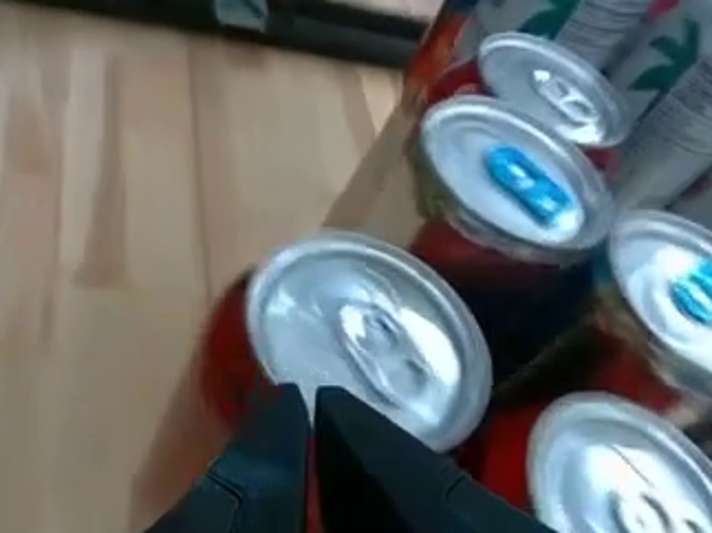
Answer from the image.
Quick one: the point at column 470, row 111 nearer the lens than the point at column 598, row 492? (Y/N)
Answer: N
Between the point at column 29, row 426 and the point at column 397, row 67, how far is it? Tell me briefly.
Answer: Approximately 49.9 cm.
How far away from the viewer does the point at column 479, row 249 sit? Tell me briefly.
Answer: 18.5 cm, roughly.
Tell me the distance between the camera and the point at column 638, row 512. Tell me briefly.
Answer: Depth: 15.6 cm.
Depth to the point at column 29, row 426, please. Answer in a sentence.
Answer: I'd estimate 37.1 cm.
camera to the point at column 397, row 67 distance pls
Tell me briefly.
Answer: 72.0 cm from the camera.
